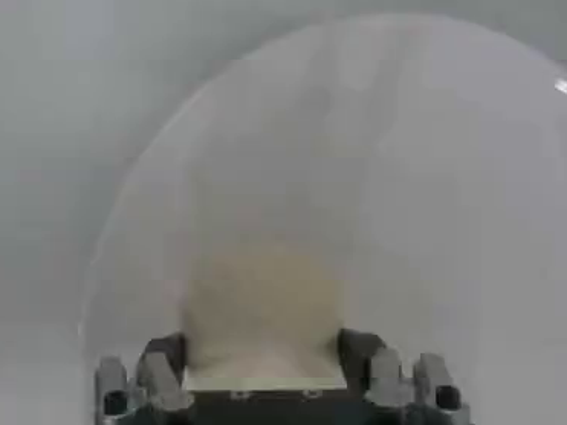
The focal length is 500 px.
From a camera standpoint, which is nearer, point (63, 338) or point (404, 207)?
point (63, 338)

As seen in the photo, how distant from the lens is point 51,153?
0.223m

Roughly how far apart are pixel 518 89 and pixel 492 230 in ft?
0.235

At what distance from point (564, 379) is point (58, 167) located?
0.286 metres

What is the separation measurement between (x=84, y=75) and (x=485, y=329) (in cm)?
23.9

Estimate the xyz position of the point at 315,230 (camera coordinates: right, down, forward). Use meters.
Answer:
(0.015, 0.009, 0.247)

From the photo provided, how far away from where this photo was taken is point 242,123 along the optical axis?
0.227 metres

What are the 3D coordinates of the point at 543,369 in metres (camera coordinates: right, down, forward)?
(0.139, 0.085, 0.278)

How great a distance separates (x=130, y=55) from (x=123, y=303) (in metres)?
0.116

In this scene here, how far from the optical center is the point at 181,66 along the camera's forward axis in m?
0.239

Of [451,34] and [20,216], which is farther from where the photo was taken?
[451,34]

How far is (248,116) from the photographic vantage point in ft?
0.747

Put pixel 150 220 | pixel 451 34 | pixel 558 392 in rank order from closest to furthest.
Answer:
pixel 150 220
pixel 451 34
pixel 558 392

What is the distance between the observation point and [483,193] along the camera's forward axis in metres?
0.268

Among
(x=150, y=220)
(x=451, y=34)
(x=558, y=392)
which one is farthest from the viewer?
(x=558, y=392)

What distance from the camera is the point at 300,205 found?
244 mm

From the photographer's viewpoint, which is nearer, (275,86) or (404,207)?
(275,86)

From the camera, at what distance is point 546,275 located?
0.277 metres

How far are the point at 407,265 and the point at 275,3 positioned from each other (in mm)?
147

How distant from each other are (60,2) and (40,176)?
3.24 inches

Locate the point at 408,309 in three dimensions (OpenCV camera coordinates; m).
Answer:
(0.063, 0.050, 0.260)

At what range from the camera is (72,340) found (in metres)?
0.222

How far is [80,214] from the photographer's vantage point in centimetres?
22.5
